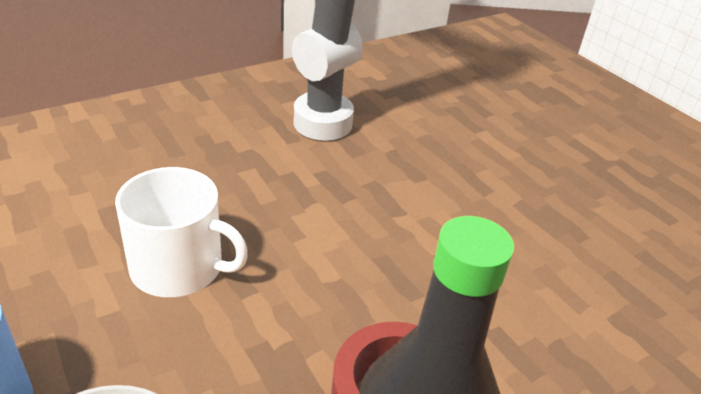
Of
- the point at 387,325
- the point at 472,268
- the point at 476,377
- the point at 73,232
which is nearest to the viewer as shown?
the point at 472,268

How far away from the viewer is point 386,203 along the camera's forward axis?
0.753m

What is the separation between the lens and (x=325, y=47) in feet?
2.494

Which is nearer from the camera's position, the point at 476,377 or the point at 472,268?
the point at 472,268

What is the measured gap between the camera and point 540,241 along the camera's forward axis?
2.369 ft

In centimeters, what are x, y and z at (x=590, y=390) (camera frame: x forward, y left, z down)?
(57.2, -21.3, 17.2)

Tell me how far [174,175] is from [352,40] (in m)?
0.290

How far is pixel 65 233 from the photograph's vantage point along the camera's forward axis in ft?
2.210

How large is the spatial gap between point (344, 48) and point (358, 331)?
0.379 metres

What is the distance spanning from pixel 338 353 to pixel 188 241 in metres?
0.172

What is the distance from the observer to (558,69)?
106.0cm

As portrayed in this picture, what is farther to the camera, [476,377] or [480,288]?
[476,377]

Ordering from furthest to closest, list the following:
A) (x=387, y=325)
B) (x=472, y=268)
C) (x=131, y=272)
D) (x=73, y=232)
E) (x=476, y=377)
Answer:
1. (x=73, y=232)
2. (x=131, y=272)
3. (x=387, y=325)
4. (x=476, y=377)
5. (x=472, y=268)

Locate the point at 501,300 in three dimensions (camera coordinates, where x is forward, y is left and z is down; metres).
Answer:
(0.648, -0.151, 0.104)

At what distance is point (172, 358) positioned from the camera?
1.848 ft

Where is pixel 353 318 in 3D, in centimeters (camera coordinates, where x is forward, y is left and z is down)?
(61.4, -0.3, 11.6)

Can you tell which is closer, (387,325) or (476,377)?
(476,377)

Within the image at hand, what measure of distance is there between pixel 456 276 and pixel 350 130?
2.019ft

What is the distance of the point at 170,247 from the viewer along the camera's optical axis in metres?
0.577

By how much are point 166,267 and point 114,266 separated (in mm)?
83

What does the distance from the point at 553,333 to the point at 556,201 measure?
0.700ft

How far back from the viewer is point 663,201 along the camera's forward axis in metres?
0.800

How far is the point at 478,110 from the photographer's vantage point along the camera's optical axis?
937mm
